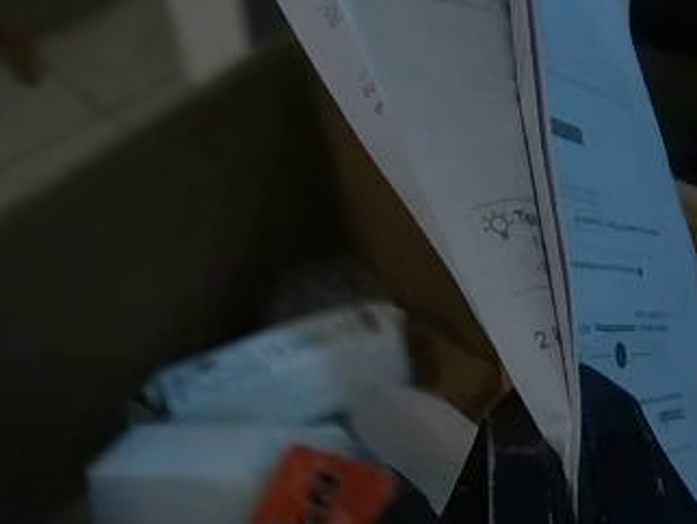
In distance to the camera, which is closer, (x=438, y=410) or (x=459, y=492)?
(x=459, y=492)

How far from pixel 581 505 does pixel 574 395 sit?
1.2 centimetres

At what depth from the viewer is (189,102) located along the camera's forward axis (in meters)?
0.367

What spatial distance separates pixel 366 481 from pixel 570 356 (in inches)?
10.63

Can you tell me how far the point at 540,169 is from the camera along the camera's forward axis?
10.1 cm

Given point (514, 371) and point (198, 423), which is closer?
point (514, 371)

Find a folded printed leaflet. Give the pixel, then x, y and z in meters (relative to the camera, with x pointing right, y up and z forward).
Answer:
[533,182], at (0.022, 0.009, 0.103)

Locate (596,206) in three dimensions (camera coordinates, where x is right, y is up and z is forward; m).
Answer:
(0.037, 0.008, 0.127)

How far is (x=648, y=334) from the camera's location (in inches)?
5.15

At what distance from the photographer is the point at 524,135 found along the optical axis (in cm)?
10.9

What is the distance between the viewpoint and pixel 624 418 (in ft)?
0.267

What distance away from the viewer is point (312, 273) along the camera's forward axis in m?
0.488

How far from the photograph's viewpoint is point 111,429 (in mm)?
438

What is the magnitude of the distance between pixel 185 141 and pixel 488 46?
0.272m

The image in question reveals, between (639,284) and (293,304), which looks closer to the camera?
(639,284)

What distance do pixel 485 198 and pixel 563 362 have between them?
0.023 metres

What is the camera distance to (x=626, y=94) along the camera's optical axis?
6.29 inches

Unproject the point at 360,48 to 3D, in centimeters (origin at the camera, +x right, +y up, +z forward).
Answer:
(0.2, 2.6, 11.0)
